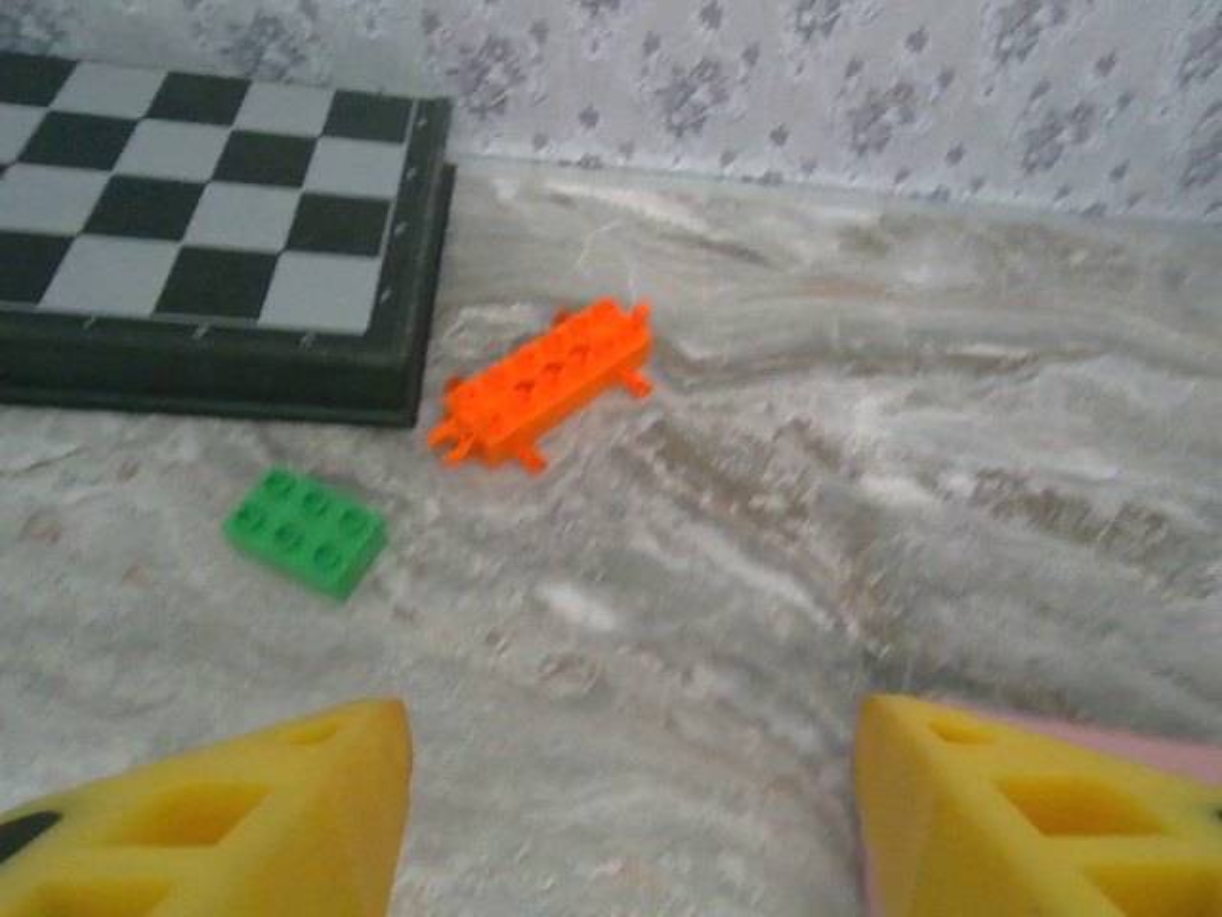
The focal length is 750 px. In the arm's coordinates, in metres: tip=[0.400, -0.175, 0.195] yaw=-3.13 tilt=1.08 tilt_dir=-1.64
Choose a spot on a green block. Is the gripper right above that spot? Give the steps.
Green block: at (294, 524)
Where the gripper would land: (540, 894)
Gap right in the picture ≈ -0.098 m
Gap up in the picture ≈ 0.111 m
Picture right, in the arm's axes = (cos(yaw), sin(yaw)) = (cos(-3.13), sin(-3.13)) = (-1.000, -0.012)
Picture up, in the arm's axes = (-sin(yaw), cos(yaw)) = (0.012, -1.000)
Move = gap right · picture right + gap up · picture up = -0.098 · (-1.000, -0.012) + 0.111 · (0.012, -1.000) = (0.099, -0.110) m
New position = tip + move = (0.400, -0.175) + (0.099, -0.110) = (0.499, -0.285) m
Distance to move = √(0.099² + (-0.110)²) = 0.148 m
Lined up (within 0.02 m)? 0.148 ≥ 0.02, so no
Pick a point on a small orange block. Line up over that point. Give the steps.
Small orange block: at (596, 348)
Where the gripper would land: (540, 894)
Gap right in the picture ≈ 0.008 m
Gap up in the picture ≈ 0.208 m
Picture right, in the arm's axes = (cos(yaw), sin(yaw)) = (cos(-3.13), sin(-3.13)) = (-1.000, -0.012)
Picture up, in the arm's axes = (-sin(yaw), cos(yaw)) = (0.012, -1.000)
Move = gap right · picture right + gap up · picture up = 0.008 · (-1.000, -0.012) + 0.208 · (0.012, -1.000) = (-0.006, -0.208) m
New position = tip + move = (0.400, -0.175) + (-0.006, -0.208) = (0.394, -0.383) m
Distance to move = √((-0.006)² + (-0.208)²) = 0.208 m
Lined up before the move (within 0.02 m)? 0.208 ≥ 0.02, so no
